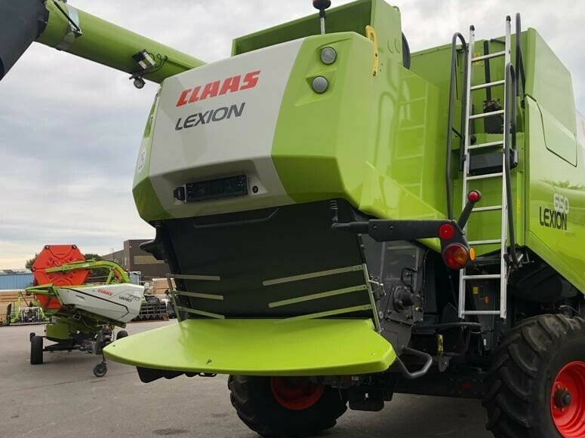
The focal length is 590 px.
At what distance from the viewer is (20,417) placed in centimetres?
701

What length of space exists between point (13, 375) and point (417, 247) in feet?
30.6

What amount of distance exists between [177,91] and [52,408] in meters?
5.31

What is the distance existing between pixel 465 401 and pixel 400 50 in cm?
412

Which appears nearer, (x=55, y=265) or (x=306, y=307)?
(x=306, y=307)

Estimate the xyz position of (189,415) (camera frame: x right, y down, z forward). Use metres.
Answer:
(-1.15, 2.18, 6.53)

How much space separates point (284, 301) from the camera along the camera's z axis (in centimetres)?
370

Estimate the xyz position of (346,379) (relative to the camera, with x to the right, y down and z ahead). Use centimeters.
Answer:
(34, 101, 363)

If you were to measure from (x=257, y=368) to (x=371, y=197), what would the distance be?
3.73 feet

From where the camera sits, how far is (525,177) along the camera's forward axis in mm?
4044

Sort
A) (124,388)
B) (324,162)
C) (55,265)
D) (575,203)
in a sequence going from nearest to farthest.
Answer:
(324,162)
(575,203)
(124,388)
(55,265)

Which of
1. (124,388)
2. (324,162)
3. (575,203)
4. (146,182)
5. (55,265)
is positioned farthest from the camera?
(55,265)

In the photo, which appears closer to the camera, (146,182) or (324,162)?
(324,162)

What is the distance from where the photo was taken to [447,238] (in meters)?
3.09

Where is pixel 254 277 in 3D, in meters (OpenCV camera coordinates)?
(-0.24, 0.38, 3.80)

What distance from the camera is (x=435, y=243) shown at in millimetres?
3695

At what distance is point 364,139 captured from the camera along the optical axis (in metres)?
3.30

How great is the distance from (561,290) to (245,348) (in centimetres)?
255

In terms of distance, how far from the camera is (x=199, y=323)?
417cm

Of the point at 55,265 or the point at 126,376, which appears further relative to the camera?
the point at 55,265

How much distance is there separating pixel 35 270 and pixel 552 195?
10827mm

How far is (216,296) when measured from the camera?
4039mm

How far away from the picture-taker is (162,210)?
380 cm
